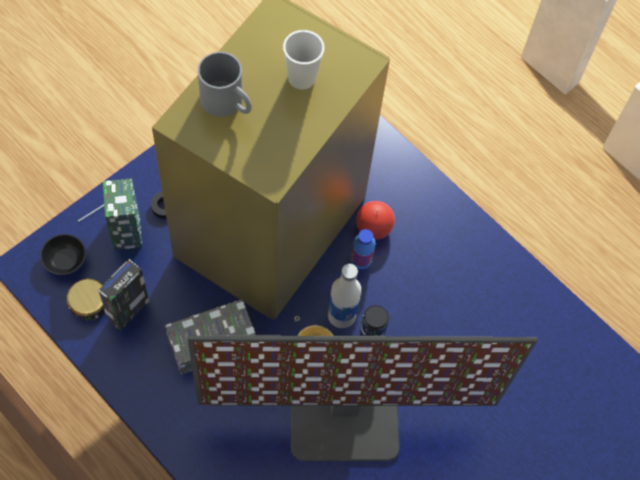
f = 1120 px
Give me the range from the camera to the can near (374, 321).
2.25 m
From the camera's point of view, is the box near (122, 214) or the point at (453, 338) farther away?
the box near (122, 214)
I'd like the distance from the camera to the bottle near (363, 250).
2.36 m
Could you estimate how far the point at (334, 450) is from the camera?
2.25 m
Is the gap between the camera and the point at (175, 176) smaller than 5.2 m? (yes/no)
yes
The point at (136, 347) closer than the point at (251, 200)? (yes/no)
no
